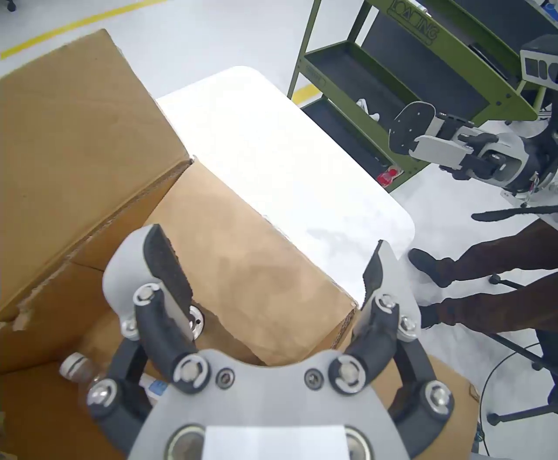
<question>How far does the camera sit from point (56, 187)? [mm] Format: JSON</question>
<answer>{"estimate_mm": 161}</answer>
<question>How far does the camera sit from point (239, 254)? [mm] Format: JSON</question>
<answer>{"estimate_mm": 215}</answer>
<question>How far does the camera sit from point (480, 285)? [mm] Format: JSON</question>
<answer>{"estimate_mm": 1166}</answer>
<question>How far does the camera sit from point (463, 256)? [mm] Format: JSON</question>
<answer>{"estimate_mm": 935}</answer>
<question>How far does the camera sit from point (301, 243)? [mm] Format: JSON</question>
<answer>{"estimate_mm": 399}</answer>
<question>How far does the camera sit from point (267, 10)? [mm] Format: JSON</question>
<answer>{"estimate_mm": 1757}</answer>
